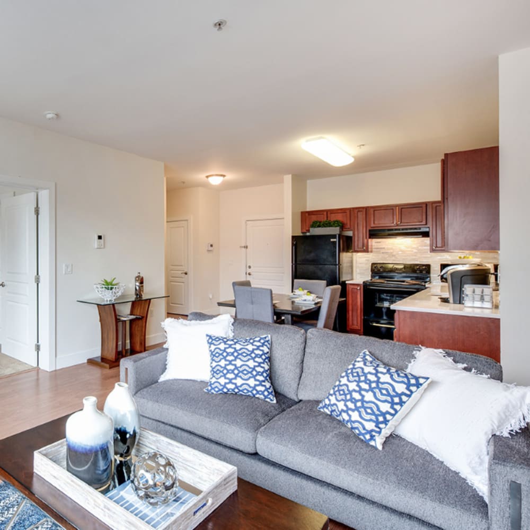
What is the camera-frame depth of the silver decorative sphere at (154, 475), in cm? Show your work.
Opposite edges: (154, 450), (154, 506)
True size across the view ≈ 17.8 cm
Apparent size = 506 - 450 = 56 px
Focal length ≈ 350 px
Depth = focal length · true size / apparent size = 350 · 17.8 / 56 = 111.2 cm
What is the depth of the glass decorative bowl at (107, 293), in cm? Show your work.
Opposite edges: (93, 287), (124, 286)
True size across the view ≈ 34.6 cm
Apparent size = √((124 - 93)² + (287 - 286)²) = 31 px
Depth = focal length · true size / apparent size = 350 · 34.6 / 31 = 390.6 cm
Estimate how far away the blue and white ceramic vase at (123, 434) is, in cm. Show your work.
Opposite edges: (115, 383), (129, 479)
True size across the view ≈ 36.6 cm
Apparent size = √((129 - 115)² + (479 - 383)²) = 97 px
Depth = focal length · true size / apparent size = 350 · 36.6 / 97 = 132.1 cm
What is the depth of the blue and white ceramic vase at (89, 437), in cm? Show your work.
Opposite edges: (92, 396), (92, 487)
True size across the view ≈ 31.4 cm
Apparent size = 487 - 396 = 91 px
Depth = focal length · true size / apparent size = 350 · 31.4 / 91 = 120.8 cm
